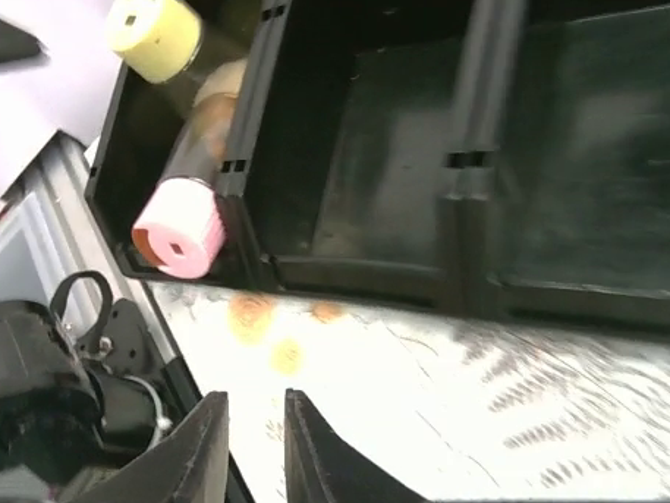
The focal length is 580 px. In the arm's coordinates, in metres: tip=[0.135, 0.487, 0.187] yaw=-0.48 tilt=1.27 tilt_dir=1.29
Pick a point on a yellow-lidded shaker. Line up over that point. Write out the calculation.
Yellow-lidded shaker: at (153, 27)
Spot straight below the gripper: (447, 466)
Gap right in the picture ≈ -0.100 m
Gap up in the picture ≈ 0.231 m
Picture right, in the arm's axes = (cos(yaw), sin(yaw)) = (cos(-0.48), sin(-0.48)) = (0.887, -0.462)
Picture up, in the arm's axes = (-sin(yaw), cos(yaw)) = (0.462, 0.887)
Move = gap right × picture right + gap up × picture up = -0.100 × (0.887, -0.462) + 0.231 × (0.462, 0.887) = (0.018, 0.251) m
Goal = tip + move = (0.135, 0.487) + (0.018, 0.251) = (0.153, 0.738) m
Distance to move = √(0.018² + 0.251²) = 0.252 m
Already lined up (within 0.02 m)? 0.252 ≥ 0.02, so no
